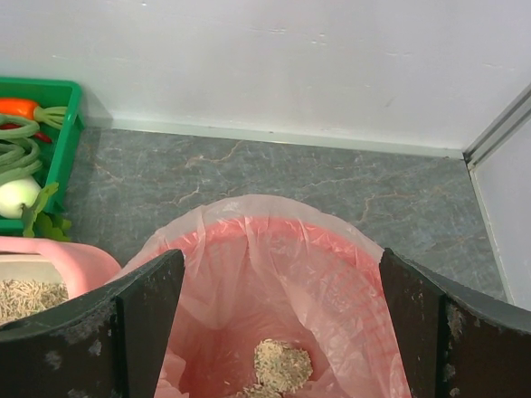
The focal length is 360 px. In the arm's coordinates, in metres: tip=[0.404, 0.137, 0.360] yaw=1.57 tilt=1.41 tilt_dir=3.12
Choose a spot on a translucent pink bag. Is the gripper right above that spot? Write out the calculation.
Translucent pink bag: pixel (279, 270)
Going straight down, the gripper lands at: (245, 363)
Offset right in the image ≈ 0.019 m
Offset up in the image ≈ 0.052 m
Image right, in the arm's axes = (cos(yaw), sin(yaw)) = (cos(1.57), sin(1.57)) = (0.001, 1.000)
Image up, in the arm's axes = (-sin(yaw), cos(yaw)) = (-1.000, 0.001)
Move = offset right · image right + offset up · image up = 0.019 · (0.001, 1.000) + 0.052 · (-1.000, 0.001) = (-0.052, 0.019) m
Goal = tip + move = (0.404, 0.137) + (-0.052, 0.019) = (0.352, 0.156) m
Distance to move = √((-0.052)² + 0.019²) = 0.055 m
Lined up (within 0.02 m)? 0.055 ≥ 0.02, so no
